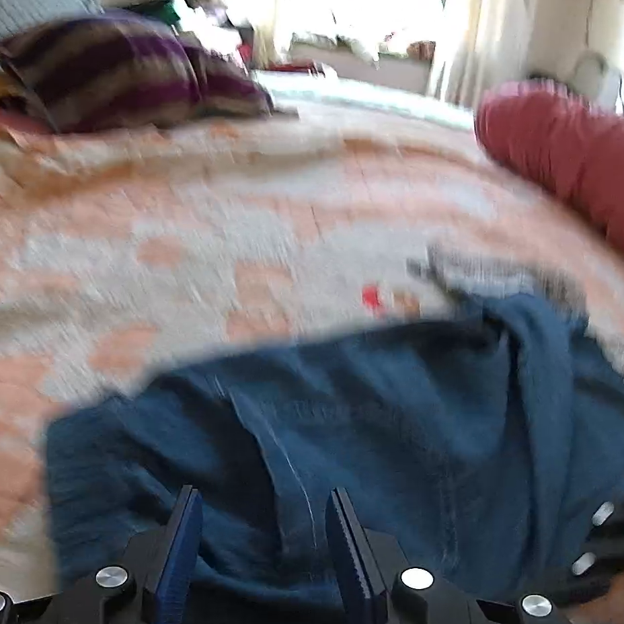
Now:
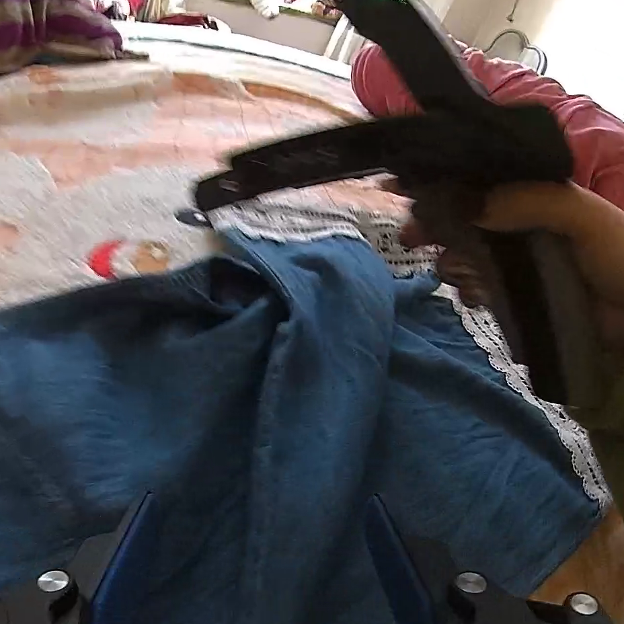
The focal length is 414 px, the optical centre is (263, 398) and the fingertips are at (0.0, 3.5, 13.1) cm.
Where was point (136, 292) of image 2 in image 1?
[429, 325]
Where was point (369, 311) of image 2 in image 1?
[557, 345]
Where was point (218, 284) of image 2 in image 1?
[484, 324]
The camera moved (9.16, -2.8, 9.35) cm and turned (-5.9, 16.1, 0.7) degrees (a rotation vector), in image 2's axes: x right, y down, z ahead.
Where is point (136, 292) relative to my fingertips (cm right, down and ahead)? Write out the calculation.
Same point in image 1: (429, 325)
Lens distortion: too large to triangulate
Depth by eye ~ 17.8 cm
Right of the camera ~ -5.7 cm
Down from the camera ~ -4.8 cm
From the fingertips = (right, down, depth) - fingertips = (-5.7, -4.8, 17.8) - (0.0, 3.5, 13.1) = (-5.7, -8.3, 4.7) cm
Would closing now pinch that exact spot? no
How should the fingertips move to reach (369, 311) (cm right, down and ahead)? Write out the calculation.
Same point in image 1: (557, 345)
Lens distortion: too large to triangulate
Depth by eye ~ 21.7 cm
Right of the camera ~ 5.8 cm
Down from the camera ~ -4.7 cm
From the fingertips = (right, down, depth) - fingertips = (5.8, -4.7, 21.7) - (0.0, 3.5, 13.1) = (5.8, -8.2, 8.6) cm
Would closing now pinch that exact spot? no
